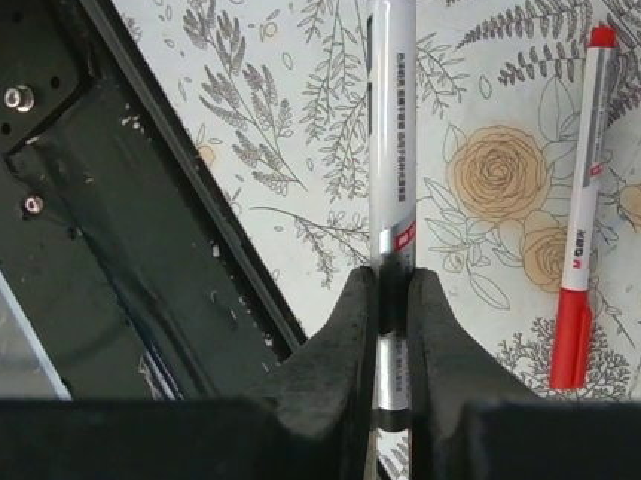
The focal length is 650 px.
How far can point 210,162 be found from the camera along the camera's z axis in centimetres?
31.1

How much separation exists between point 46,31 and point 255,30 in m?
0.11

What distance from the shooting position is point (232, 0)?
29.5 centimetres

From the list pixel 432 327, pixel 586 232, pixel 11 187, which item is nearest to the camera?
pixel 432 327

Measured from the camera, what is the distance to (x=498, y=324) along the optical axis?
26.3 cm

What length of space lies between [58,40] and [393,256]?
0.26m

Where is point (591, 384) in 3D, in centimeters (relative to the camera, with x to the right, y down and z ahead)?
(10.9, 5.8, 25.0)

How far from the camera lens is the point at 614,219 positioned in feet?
0.78

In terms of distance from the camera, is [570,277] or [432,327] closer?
[432,327]

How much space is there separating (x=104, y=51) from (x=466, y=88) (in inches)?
7.18

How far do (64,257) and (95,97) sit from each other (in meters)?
0.09

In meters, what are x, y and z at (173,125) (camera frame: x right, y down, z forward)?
(-0.070, -0.055, 0.317)

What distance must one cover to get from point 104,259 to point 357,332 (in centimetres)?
26.2

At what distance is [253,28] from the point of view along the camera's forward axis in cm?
29.2

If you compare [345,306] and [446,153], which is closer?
[345,306]

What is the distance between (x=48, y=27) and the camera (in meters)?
0.33

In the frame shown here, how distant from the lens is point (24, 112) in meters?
0.34

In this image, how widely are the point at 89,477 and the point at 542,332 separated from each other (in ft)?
0.81

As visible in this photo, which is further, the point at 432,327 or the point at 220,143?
the point at 220,143

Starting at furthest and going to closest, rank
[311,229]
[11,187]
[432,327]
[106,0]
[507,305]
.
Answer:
[11,187]
[106,0]
[311,229]
[507,305]
[432,327]

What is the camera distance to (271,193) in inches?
11.79

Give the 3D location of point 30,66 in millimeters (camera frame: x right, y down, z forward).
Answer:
(-144, -88, 337)

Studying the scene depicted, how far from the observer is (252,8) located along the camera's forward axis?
11.47 inches
